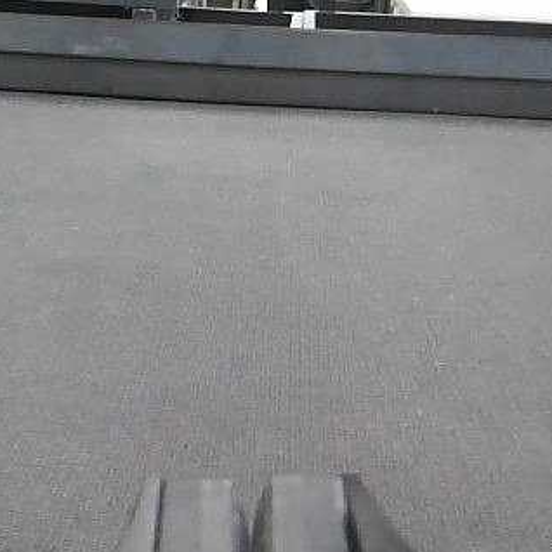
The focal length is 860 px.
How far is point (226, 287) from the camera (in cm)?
52.5
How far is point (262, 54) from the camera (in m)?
0.928
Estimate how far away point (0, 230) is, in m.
0.589
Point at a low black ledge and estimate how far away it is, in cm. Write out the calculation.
Position in the image: (39, 52)
Opposite edges: (242, 104), (246, 26)
Apparent size = √((246 − 242)² + (104 − 26)²) = 78 px
True size ≈ 8.3 cm
Depth = focal length × true size ÷ apparent size = 860 × 8.3 ÷ 78 = 91.5 cm
